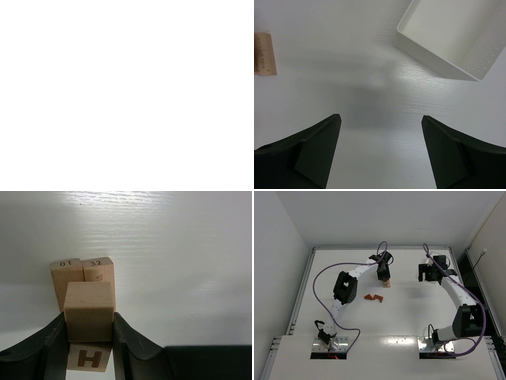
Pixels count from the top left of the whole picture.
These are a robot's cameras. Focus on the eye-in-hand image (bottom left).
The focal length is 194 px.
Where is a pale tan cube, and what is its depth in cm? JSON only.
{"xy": [89, 309], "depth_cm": 11.4}
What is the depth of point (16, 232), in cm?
13.7
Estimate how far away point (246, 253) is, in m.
0.198
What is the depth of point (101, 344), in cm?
12.8
